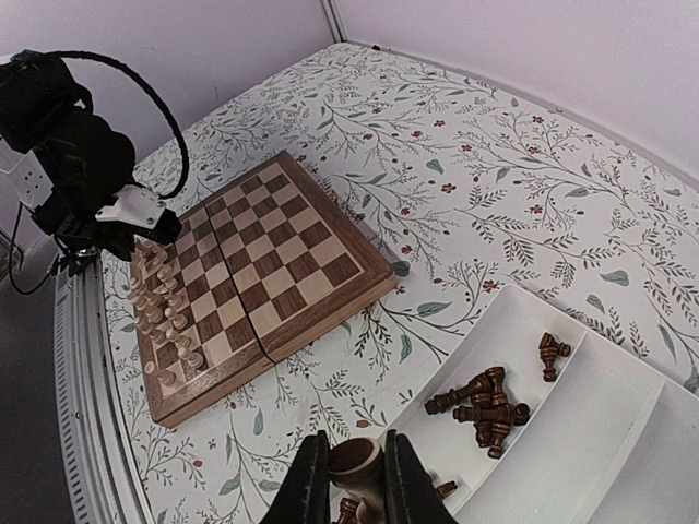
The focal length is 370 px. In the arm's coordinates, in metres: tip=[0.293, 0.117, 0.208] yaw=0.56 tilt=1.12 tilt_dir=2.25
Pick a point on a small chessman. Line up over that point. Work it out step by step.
Small chessman: pixel (355, 464)
Going straight down, the gripper lands at: (421, 484)
Gap right in the picture ≈ 0.001 m
Gap up in the picture ≈ -0.006 m, after correcting for the viewing angle (in raw pixels, the point is above the landing spot)
Picture right, in the arm's axes = (cos(yaw), sin(yaw)) = (cos(0.56), sin(0.56)) = (0.847, 0.531)
Picture up, in the arm's axes = (-sin(yaw), cos(yaw)) = (-0.531, 0.847)
Move = gap right × picture right + gap up × picture up = 0.001 × (0.847, 0.531) + (-0.006) × (-0.531, 0.847) = (0.004, -0.005) m
Goal = tip + move = (0.293, 0.117) + (0.004, -0.005) = (0.297, 0.112) m
Distance to move = √(0.004² + (-0.005)²) = 0.006 m
Lined up before the move (within 0.02 m)? 0.006 < 0.02, so yes
